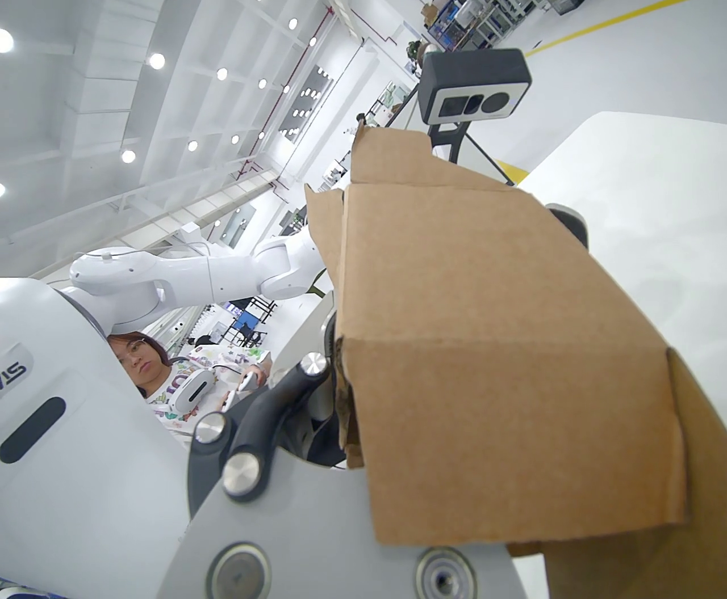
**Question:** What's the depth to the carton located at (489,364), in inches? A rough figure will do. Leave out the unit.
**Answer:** 2

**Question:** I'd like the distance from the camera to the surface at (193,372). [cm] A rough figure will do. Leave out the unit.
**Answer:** 87

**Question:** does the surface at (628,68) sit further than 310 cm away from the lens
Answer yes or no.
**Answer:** no

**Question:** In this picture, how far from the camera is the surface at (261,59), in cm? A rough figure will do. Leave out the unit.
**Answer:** 551

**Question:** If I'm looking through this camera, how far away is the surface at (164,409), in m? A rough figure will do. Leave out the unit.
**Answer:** 0.78

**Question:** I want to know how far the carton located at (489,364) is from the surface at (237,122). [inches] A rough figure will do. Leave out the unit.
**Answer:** 306

